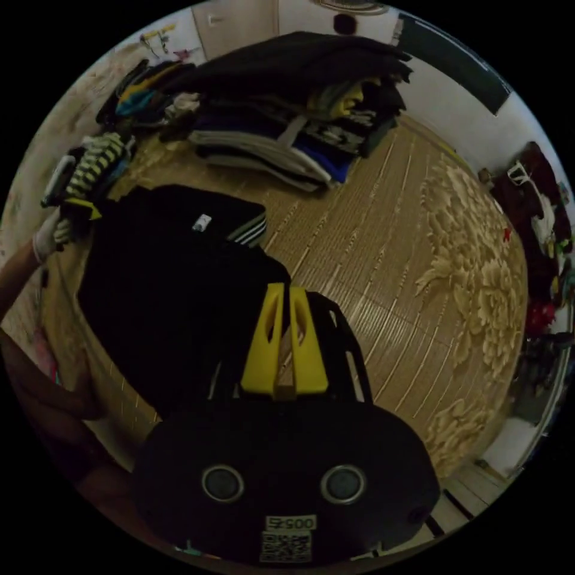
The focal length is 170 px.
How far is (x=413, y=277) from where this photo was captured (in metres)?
0.236

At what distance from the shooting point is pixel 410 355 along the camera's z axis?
223 millimetres

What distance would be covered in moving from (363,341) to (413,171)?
39.9 centimetres

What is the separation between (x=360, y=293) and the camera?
0.772 feet

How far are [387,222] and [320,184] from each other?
0.435ft

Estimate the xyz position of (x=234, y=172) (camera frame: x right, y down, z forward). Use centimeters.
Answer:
(-9.6, -22.5, 26.3)

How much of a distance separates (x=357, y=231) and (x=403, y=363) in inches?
9.02

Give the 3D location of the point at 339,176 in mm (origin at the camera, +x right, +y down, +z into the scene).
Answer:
(74, -157, 192)

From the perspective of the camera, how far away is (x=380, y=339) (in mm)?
228

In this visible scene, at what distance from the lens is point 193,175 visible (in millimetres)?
264

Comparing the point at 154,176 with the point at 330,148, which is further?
the point at 154,176

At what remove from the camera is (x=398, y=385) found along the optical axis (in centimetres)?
21.8

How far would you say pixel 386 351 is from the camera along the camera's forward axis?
8.88 inches

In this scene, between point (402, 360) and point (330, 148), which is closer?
point (330, 148)

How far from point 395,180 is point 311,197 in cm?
19.5

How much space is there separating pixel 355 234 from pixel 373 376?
224mm

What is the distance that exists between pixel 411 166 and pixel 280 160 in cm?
33.0

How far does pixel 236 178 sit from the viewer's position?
0.261 meters

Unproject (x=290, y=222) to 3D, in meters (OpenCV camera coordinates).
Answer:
(0.008, -0.108, 0.249)

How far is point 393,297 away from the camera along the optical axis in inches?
9.19

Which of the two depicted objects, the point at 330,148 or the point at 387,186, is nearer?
the point at 330,148
